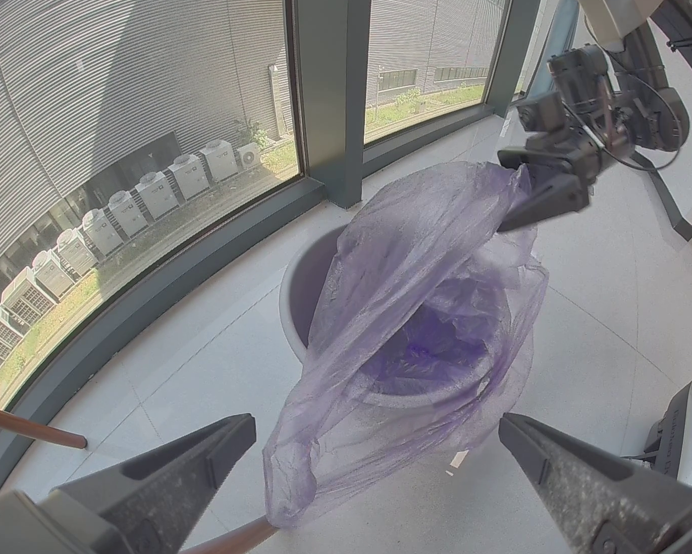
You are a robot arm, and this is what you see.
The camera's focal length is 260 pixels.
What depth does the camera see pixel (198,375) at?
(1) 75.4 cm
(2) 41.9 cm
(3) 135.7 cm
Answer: 2
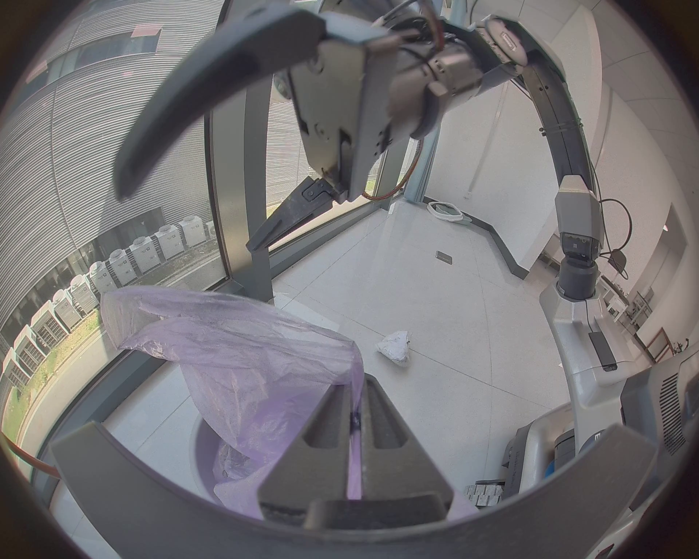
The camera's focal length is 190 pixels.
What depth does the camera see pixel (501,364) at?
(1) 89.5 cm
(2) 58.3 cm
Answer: 2
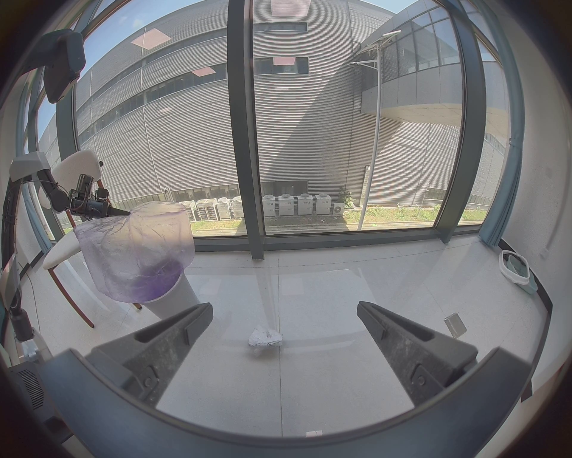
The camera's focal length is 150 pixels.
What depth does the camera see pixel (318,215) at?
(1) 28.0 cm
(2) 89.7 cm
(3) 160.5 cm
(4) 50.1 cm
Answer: 2
